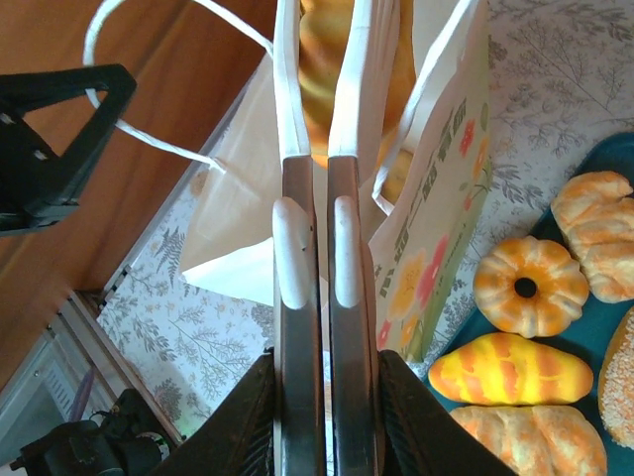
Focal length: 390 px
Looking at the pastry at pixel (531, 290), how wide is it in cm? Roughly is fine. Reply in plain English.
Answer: The pastry at pixel (531, 290) measures 8cm across.
